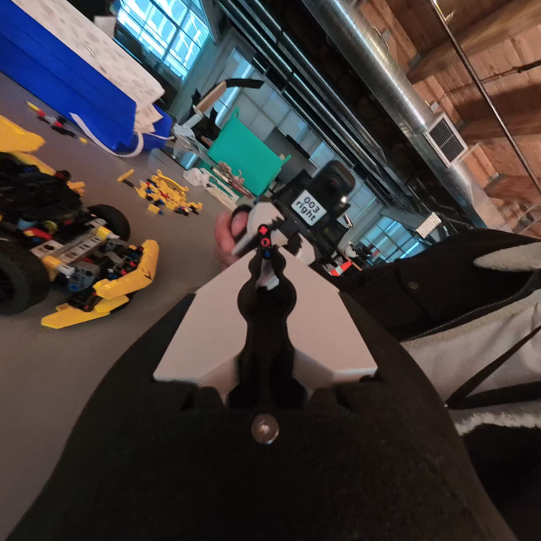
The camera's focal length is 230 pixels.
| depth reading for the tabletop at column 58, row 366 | 5.4 in |
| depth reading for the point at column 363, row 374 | 2.6 in |
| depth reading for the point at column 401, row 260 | 15.8 in |
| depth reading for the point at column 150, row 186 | 16.2 in |
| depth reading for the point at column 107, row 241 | 8.4 in |
